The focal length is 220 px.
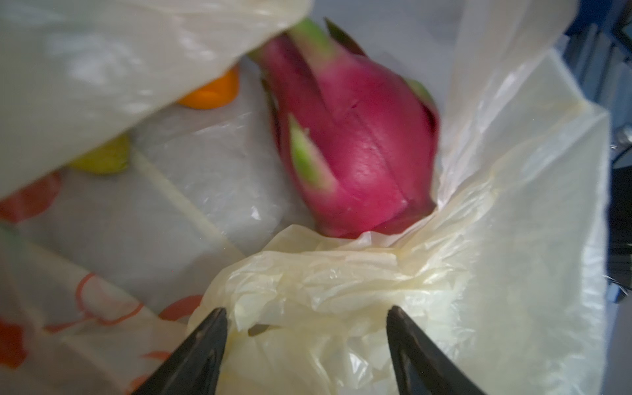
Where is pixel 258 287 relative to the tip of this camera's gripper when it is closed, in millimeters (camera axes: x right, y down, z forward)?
(-23, -8, 12)

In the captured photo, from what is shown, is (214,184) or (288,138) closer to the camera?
(288,138)

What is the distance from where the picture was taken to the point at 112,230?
0.452ft

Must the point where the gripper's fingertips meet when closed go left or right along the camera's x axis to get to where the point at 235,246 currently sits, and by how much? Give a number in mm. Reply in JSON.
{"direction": "left", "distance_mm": 49}

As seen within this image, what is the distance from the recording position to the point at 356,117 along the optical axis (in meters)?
0.099

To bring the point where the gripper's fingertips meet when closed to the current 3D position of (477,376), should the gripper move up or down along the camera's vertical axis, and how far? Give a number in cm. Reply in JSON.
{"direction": "down", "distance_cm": 4.7}

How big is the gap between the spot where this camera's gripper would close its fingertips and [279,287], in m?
0.021

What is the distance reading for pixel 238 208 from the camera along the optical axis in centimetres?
15.8

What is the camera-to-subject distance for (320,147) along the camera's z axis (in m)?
0.102

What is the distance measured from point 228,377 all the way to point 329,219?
77mm

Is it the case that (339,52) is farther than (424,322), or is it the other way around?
(424,322)

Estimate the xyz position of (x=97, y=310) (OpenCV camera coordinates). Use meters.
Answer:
(-0.122, 0.063, 0.128)

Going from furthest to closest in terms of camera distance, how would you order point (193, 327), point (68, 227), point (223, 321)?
point (68, 227) > point (193, 327) > point (223, 321)

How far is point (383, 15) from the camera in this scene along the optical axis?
0.229 meters

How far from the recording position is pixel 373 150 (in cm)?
10.2

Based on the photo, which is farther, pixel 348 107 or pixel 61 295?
pixel 61 295

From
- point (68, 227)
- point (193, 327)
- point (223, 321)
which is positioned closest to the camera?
point (223, 321)

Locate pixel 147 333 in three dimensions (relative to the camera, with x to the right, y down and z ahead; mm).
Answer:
(-89, 73, 123)

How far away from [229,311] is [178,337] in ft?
0.168

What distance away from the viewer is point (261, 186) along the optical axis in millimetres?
164

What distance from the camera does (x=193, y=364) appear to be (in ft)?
0.222

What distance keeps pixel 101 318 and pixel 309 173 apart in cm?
14.3

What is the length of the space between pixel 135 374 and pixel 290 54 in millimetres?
166

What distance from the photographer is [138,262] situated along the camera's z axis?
138 mm

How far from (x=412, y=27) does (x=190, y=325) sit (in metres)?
0.306

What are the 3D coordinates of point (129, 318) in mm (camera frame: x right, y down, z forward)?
(-105, 69, 130)

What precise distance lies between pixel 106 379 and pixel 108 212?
0.279 ft
